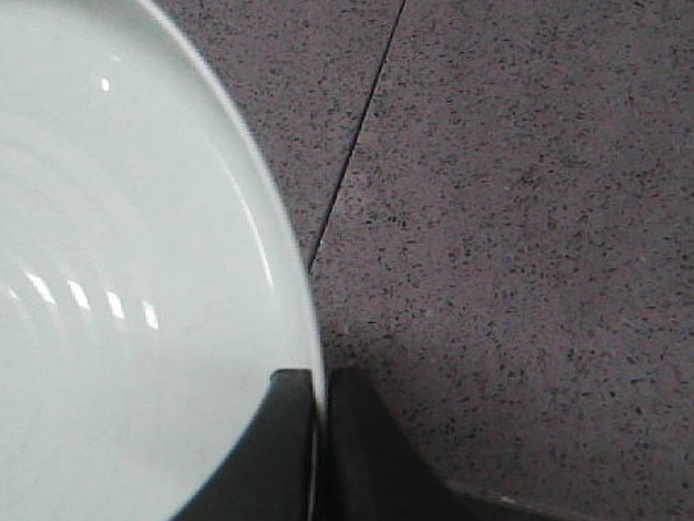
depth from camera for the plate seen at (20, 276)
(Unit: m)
0.153 meters
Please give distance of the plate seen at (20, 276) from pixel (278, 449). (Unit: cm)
8.8 centimeters
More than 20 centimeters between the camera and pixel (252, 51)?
Yes
